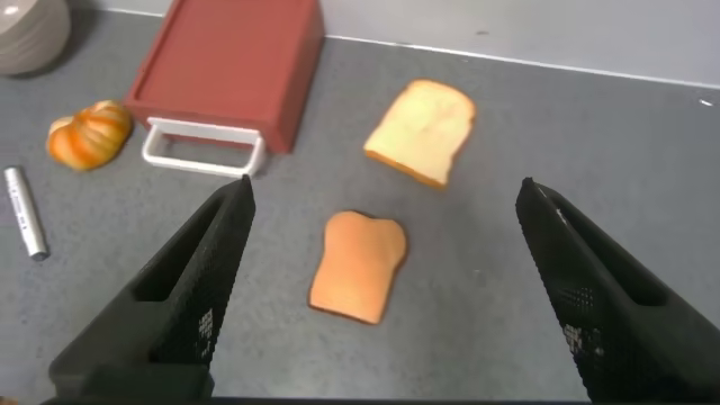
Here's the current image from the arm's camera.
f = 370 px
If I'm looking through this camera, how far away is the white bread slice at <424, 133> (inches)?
Roughly 17.9in.

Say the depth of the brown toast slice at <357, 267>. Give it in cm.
About 39.8cm.

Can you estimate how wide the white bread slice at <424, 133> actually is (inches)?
Best guess: 4.0in.

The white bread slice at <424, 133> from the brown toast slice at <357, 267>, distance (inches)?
That's roughly 7.3in.

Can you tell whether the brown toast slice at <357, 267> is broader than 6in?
no

